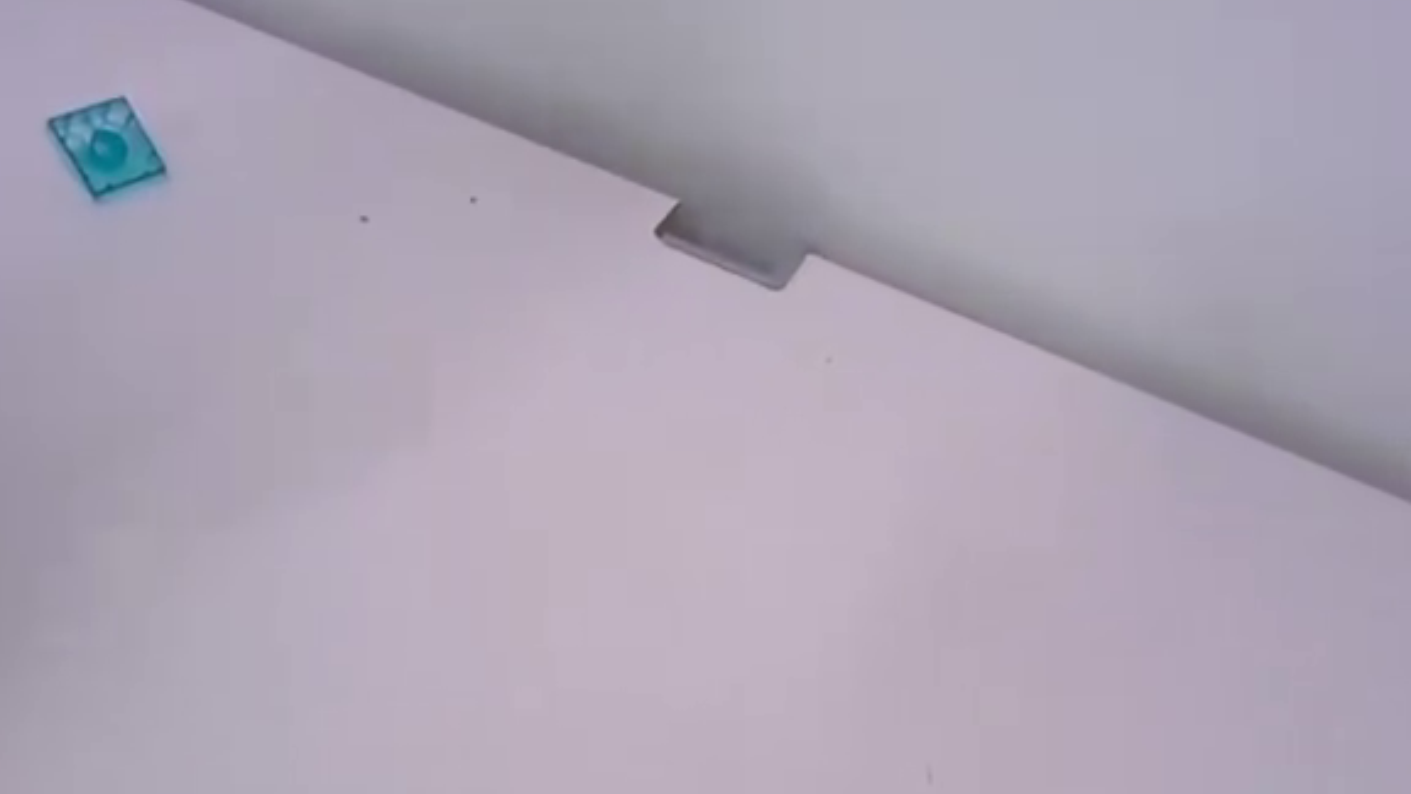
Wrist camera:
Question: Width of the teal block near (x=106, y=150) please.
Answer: About 33 mm, judging by the image.

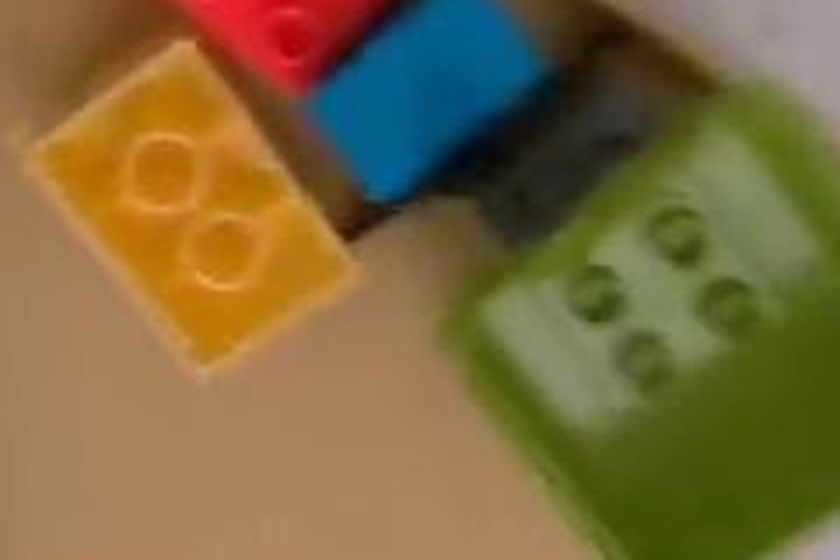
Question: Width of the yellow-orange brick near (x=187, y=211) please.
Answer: About 34 mm, judging by the image.

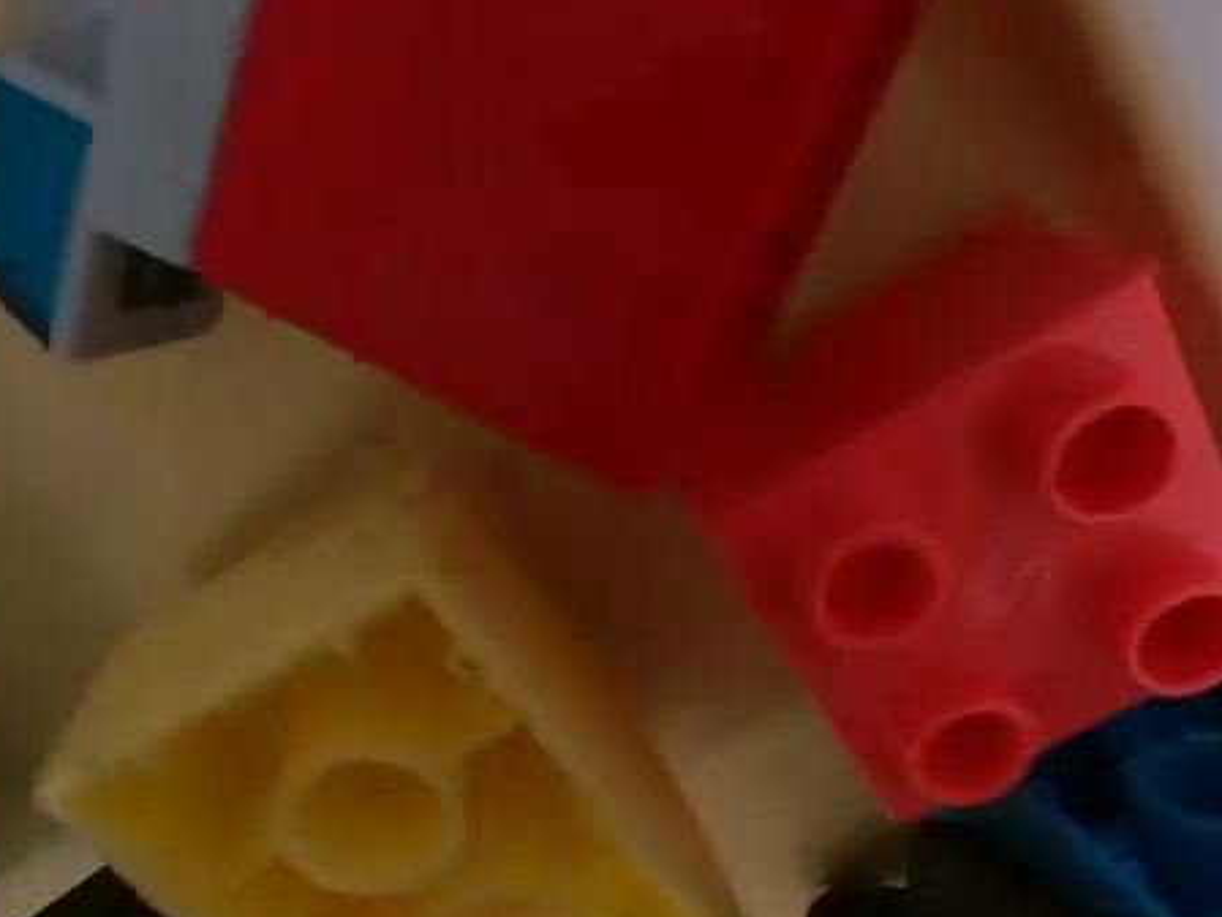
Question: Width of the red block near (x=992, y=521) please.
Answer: About 32 mm, judging by the image.

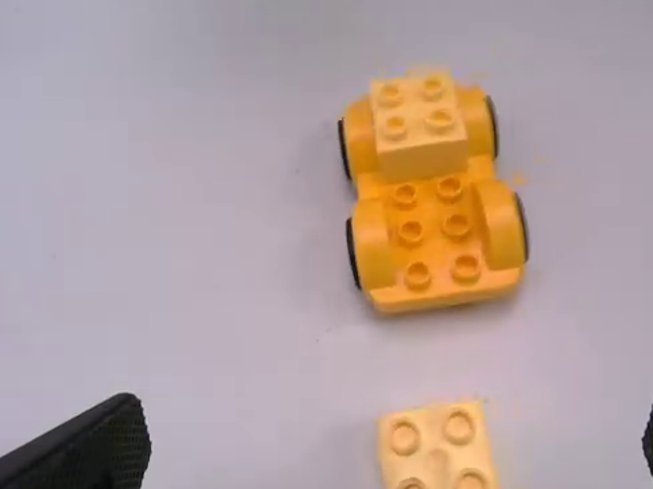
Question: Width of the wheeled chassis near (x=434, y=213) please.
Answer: About 51 mm, judging by the image.

